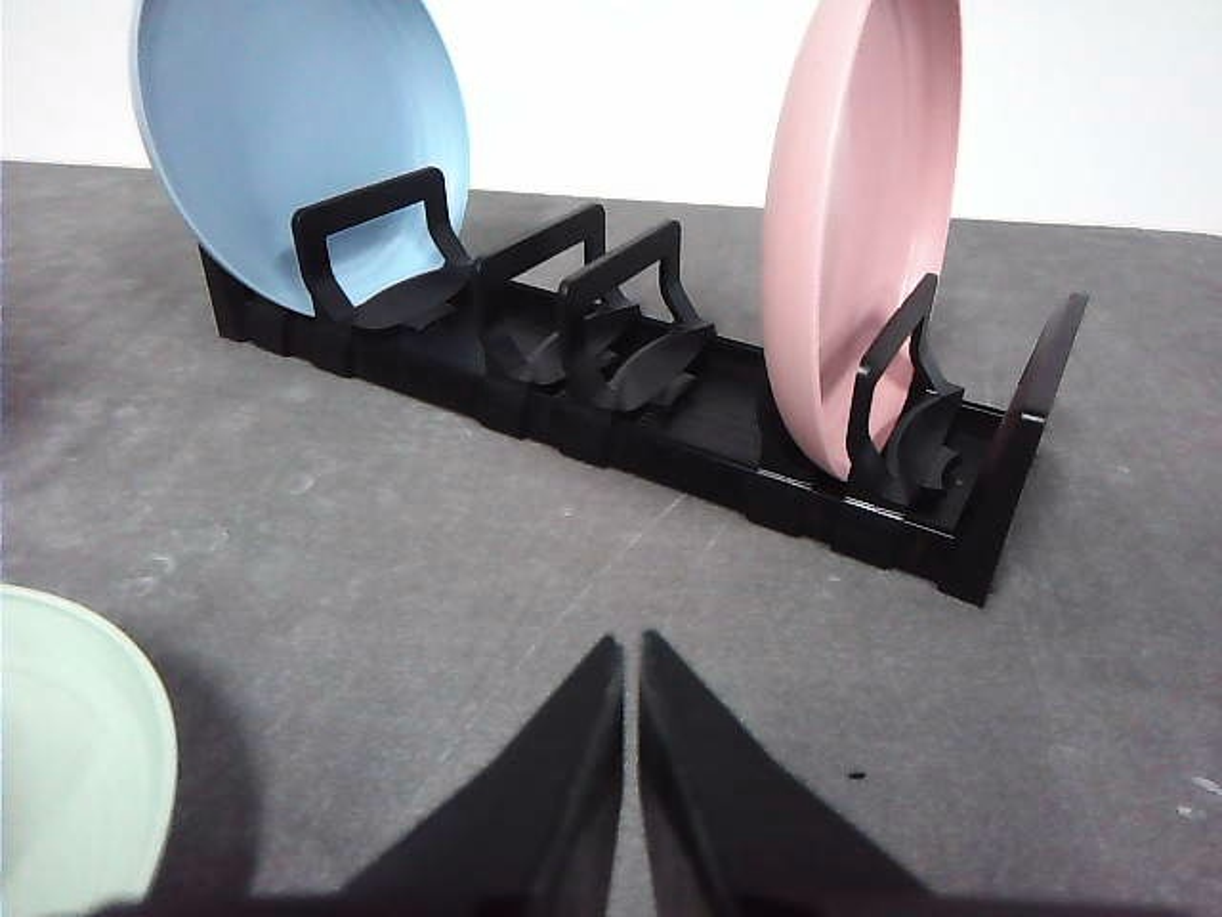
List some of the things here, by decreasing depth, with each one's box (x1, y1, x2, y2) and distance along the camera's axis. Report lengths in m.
1. light blue plate: [134, 0, 470, 315]; 0.426 m
2. pink plate: [762, 0, 962, 480]; 0.366 m
3. black dish rack: [200, 168, 1086, 606]; 0.365 m
4. light green plate: [0, 585, 178, 917]; 0.239 m

